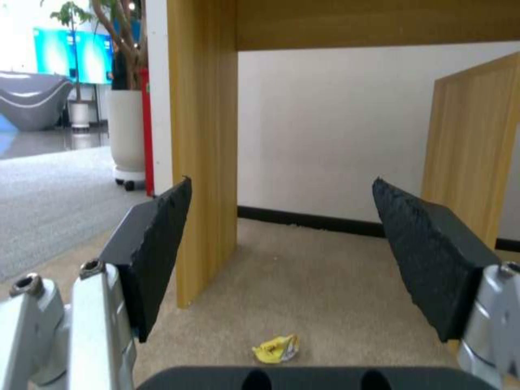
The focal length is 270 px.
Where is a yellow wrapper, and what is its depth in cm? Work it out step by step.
Pixel: (276, 348)
Edges: (256, 359), (299, 341)
Size in pixels = sqrt((299 - 256)**2 + (359 - 341)**2) = 47 px
Actual size ~ 11.1 cm
Depth = focal length * actual size / size in pixels = 270 * 11.1 / 47 = 63.8 cm
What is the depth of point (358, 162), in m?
1.232
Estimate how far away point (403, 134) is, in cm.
116.3
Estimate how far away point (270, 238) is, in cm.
120.7
